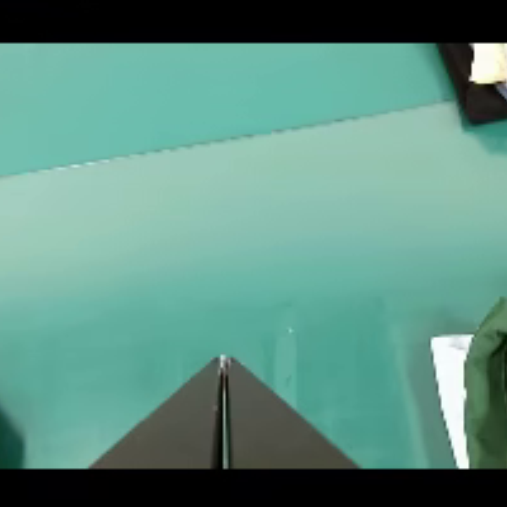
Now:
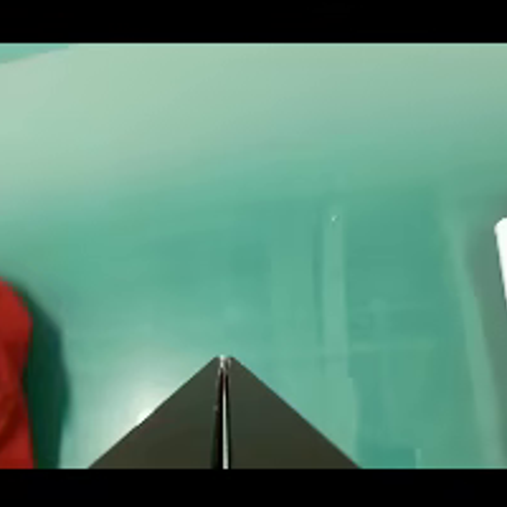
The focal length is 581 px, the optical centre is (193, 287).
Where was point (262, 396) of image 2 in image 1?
on the gripper
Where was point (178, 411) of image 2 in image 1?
on the gripper
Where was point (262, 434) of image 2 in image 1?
on the gripper
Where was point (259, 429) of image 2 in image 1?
on the gripper
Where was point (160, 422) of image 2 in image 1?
on the gripper
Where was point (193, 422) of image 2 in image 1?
on the gripper
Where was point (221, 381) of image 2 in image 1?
on the gripper
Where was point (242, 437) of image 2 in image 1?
on the gripper
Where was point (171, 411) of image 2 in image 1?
on the gripper
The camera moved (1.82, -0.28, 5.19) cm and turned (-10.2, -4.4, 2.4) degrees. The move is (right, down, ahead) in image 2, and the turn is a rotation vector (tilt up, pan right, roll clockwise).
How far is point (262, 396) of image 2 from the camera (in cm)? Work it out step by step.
Same point in image 1: it moves with the camera, so can't triangulate
Estimated depth ≈ 13.4 cm
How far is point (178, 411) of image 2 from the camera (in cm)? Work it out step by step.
Same point in image 1: it moves with the camera, so can't triangulate
Estimated depth ≈ 12.6 cm
